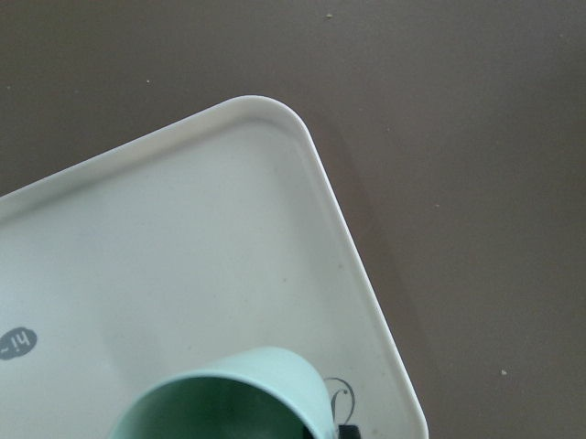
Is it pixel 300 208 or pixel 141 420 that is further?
pixel 300 208

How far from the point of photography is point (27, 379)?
0.245m

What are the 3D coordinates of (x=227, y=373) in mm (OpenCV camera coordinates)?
(-33, 76, 207)

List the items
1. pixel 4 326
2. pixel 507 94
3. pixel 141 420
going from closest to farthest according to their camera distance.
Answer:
pixel 141 420 < pixel 507 94 < pixel 4 326

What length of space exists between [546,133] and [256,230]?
0.163 m

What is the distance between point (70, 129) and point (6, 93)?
49 millimetres

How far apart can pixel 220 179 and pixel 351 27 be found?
0.113m

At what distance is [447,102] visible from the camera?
0.753ft

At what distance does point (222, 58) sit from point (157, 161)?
0.232 feet

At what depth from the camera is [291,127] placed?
0.233 metres

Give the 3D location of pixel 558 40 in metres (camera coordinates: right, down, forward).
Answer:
(0.141, -0.095, 0.225)

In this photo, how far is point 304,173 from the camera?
0.236 m

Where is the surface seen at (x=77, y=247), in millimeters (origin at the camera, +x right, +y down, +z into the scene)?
(-127, 17, 247)

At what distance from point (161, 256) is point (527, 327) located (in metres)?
0.200

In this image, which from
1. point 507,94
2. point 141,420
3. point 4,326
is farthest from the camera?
point 4,326

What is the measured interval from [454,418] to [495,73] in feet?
0.603

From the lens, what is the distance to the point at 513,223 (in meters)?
0.222

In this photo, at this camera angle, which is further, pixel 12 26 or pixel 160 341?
pixel 12 26

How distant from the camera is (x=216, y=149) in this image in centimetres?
24.2

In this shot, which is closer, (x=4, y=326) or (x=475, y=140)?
(x=475, y=140)

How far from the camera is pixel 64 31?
258 millimetres

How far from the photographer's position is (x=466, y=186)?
0.741 feet

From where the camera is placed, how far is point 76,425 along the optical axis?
240 millimetres
